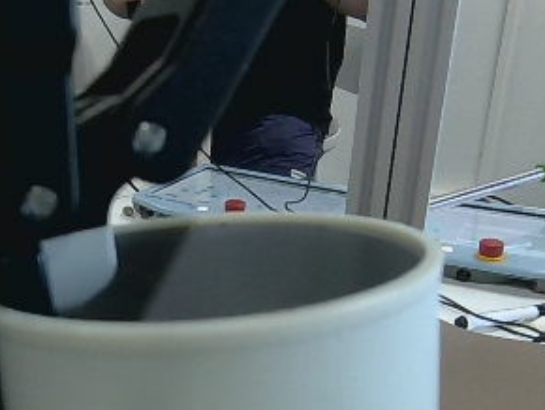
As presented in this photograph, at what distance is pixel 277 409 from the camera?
0.439 feet

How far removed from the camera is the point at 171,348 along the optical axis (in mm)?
129

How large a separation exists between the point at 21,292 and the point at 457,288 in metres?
0.944

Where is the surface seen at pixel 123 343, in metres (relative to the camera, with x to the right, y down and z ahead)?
(-0.022, 0.021, 0.129)

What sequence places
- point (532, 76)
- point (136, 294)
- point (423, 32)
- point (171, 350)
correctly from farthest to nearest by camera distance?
point (532, 76) > point (423, 32) > point (136, 294) > point (171, 350)

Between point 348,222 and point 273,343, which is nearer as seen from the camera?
point 273,343

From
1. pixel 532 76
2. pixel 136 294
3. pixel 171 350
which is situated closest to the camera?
pixel 171 350

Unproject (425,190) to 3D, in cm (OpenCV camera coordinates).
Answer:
(11.3, -0.9, 67.0)

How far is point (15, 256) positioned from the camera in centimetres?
14.5

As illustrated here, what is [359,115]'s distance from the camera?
2.176 feet

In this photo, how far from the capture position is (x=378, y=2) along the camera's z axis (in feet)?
2.087

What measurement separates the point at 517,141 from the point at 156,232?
8.098 ft

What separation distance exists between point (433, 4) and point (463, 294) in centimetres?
48.5

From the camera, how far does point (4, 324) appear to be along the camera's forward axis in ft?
0.460

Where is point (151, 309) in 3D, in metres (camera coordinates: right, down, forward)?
(-0.028, 0.024, 0.196)

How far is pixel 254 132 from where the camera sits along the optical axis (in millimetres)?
1626

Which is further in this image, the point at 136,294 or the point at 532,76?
the point at 532,76

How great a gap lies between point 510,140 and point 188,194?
4.996 ft

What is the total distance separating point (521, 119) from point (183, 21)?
2.495 m

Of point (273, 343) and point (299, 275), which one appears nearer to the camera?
point (273, 343)

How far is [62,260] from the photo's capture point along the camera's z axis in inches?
5.86

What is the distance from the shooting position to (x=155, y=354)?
129 mm
